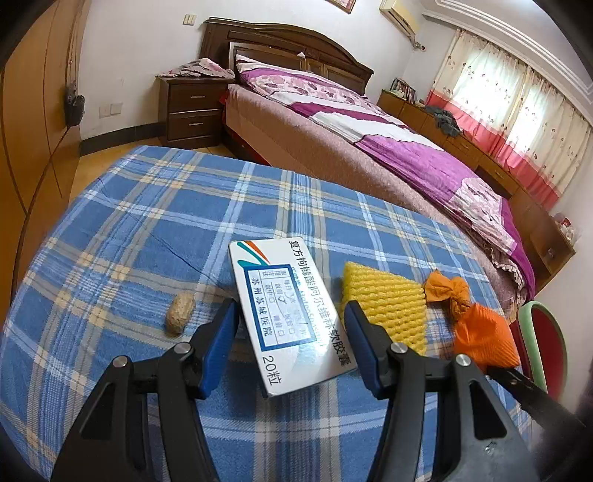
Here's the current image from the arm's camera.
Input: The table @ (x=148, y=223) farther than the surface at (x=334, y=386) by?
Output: Looks like 43 millimetres.
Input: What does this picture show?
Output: A gripper with dark fingers reaches toward a small white box on a blue plaid cloth, with a few other small items nearby and a bed, nightstand and curtained window in the background.
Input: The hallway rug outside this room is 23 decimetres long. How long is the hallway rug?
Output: The hallway rug is 23 decimetres long.
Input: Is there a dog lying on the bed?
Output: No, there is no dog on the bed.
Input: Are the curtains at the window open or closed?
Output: Closed
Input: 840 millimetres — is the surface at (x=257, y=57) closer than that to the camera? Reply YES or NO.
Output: NO.
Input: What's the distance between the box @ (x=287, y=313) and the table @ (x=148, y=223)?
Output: roughly 141 millimetres
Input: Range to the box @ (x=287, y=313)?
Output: The depth is 111 millimetres.
